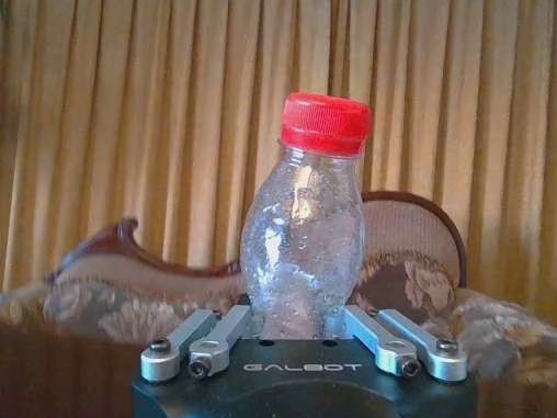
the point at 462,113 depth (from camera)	2.2m
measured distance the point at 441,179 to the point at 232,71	1.2m
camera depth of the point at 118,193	2.3m
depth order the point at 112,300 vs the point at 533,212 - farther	the point at 533,212
